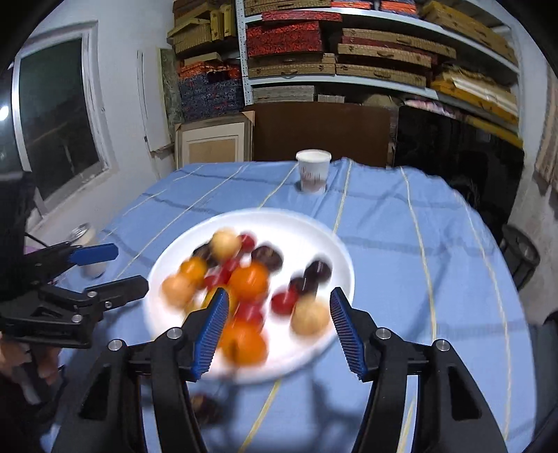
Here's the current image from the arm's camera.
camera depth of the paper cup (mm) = 402
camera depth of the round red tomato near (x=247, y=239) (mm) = 293
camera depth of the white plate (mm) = 312
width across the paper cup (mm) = 60
